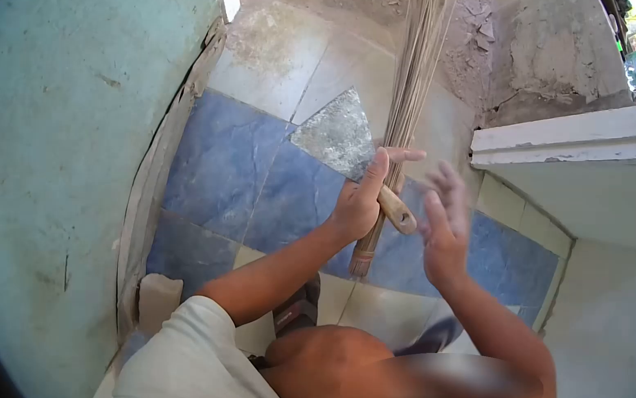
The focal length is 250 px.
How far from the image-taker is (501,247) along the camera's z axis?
72.2 centimetres

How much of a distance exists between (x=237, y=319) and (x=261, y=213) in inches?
10.74

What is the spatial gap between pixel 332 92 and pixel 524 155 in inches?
19.68

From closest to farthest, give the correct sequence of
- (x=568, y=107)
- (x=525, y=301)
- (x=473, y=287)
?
(x=473, y=287) < (x=568, y=107) < (x=525, y=301)

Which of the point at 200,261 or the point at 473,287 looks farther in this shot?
the point at 200,261

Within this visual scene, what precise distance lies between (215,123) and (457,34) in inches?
30.76

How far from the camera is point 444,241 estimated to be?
0.260 meters

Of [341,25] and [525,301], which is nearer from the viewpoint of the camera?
[341,25]

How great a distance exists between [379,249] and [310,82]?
0.449 metres

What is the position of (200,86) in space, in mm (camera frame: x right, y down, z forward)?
(-263, -236, 467)

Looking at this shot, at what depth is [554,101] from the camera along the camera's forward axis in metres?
0.384

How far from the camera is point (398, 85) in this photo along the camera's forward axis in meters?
0.291

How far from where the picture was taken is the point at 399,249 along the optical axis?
626 millimetres

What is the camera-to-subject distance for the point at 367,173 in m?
0.282

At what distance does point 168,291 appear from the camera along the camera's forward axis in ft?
1.500

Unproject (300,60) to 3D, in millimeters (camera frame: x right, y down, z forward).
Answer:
(-47, -331, 540)

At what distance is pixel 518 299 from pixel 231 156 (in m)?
1.222

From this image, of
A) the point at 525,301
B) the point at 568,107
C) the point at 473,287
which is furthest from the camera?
the point at 525,301

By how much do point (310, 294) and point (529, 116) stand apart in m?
0.728

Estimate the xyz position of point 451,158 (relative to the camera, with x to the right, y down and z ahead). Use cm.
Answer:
(38.3, -10.9, 64.1)

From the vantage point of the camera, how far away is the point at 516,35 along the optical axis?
1.669 ft

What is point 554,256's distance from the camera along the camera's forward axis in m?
0.817
